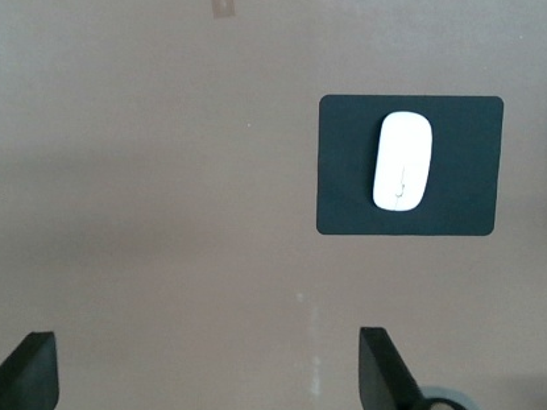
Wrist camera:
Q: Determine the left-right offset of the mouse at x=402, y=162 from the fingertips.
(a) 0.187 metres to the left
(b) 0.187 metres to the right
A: b
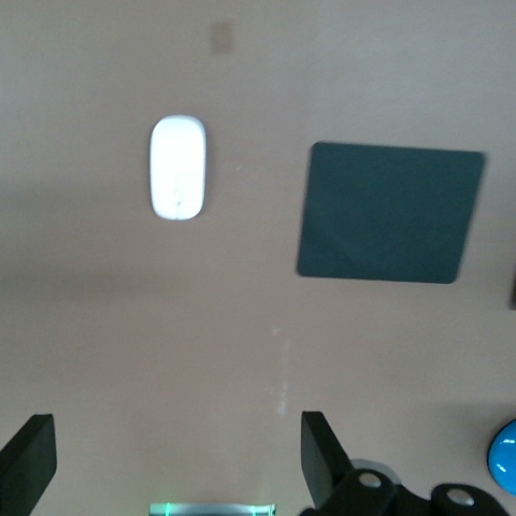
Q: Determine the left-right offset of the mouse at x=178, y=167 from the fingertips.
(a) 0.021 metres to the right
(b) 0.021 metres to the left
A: b
